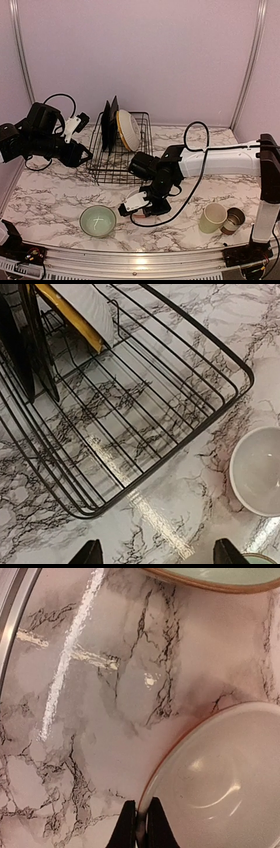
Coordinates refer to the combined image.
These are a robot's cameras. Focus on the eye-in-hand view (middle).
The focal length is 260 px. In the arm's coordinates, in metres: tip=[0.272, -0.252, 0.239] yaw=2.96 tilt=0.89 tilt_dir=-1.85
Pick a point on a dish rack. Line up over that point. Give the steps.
Dish rack: pixel (136, 406)
Going straight down, the gripper lands at: (139, 542)
Error right in the image: about -0.006 m
Error up in the image: about 0.192 m
Image right, in the arm's axes = (cos(yaw), sin(yaw)) = (cos(2.96), sin(2.96)) = (-0.984, 0.181)
Image up, in the arm's axes = (-sin(yaw), cos(yaw)) = (-0.181, -0.984)
Move = error right * image right + error up * image up = -0.006 * (-0.984, 0.181) + 0.192 * (-0.181, -0.984) = (-0.029, -0.190) m
Target = tip + move = (0.272, -0.252) + (-0.029, -0.190) = (0.243, -0.442) m
Length of the move = sqrt((-0.029)^2 + (-0.190)^2) = 0.192 m
Lined up already (within 0.02 m)? 0.192 >= 0.02, so no
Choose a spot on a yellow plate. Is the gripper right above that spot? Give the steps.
Yellow plate: pixel (69, 313)
Going straight down, the gripper lands at: (139, 542)
Error right in the image: about -0.088 m
Error up in the image: about 0.235 m
Image right, in the arm's axes = (cos(yaw), sin(yaw)) = (cos(2.96), sin(2.96)) = (-0.984, 0.181)
Image up, in the arm's axes = (-sin(yaw), cos(yaw)) = (-0.181, -0.984)
Move = error right * image right + error up * image up = -0.088 * (-0.984, 0.181) + 0.235 * (-0.181, -0.984) = (0.044, -0.247) m
Target = tip + move = (0.272, -0.252) + (0.044, -0.247) = (0.316, -0.499) m
Length of the move = sqrt(0.044^2 + (-0.247)^2) = 0.251 m
Lined up (within 0.02 m)? 0.251 >= 0.02, so no
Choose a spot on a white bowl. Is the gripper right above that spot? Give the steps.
White bowl: pixel (271, 471)
Going straight down, the gripper lands at: (139, 542)
Error right in the image: about 0.189 m
Error up in the image: about 0.090 m
Image right, in the arm's axes = (cos(yaw), sin(yaw)) = (cos(2.96), sin(2.96)) = (-0.984, 0.181)
Image up, in the arm's axes = (-sin(yaw), cos(yaw)) = (-0.181, -0.984)
Move = error right * image right + error up * image up = 0.189 * (-0.984, 0.181) + 0.090 * (-0.181, -0.984) = (-0.202, -0.054) m
Target = tip + move = (0.272, -0.252) + (-0.202, -0.054) = (0.070, -0.306) m
Length of the move = sqrt((-0.202)^2 + (-0.054)^2) = 0.209 m
Lined up (within 0.02 m)? 0.209 >= 0.02, so no
